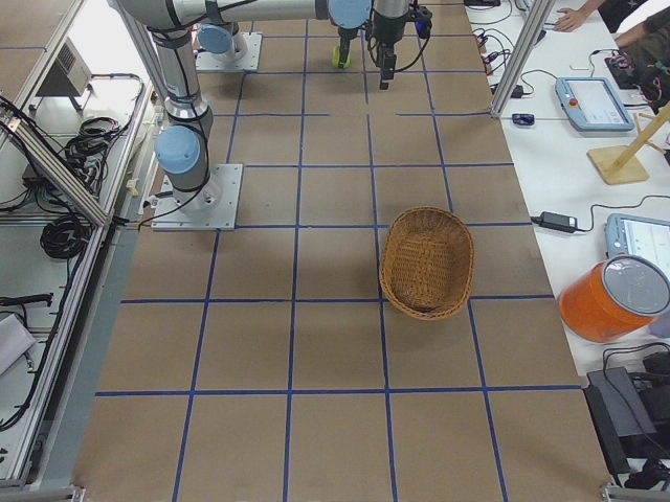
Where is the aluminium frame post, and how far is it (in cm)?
(535, 26), 110.8 cm
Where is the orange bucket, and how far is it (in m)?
(615, 297), 0.921 m
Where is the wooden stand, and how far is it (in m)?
(615, 165), 1.374 m
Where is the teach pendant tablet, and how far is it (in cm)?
(589, 104), 152.5 cm
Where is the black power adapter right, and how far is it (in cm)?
(549, 220), 125.6 cm
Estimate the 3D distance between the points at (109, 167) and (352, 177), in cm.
159.9
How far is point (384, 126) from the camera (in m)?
1.395
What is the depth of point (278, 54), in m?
1.610
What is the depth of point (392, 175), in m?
1.278
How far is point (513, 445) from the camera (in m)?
0.886
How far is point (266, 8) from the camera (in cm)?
69.6
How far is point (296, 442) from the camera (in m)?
0.890
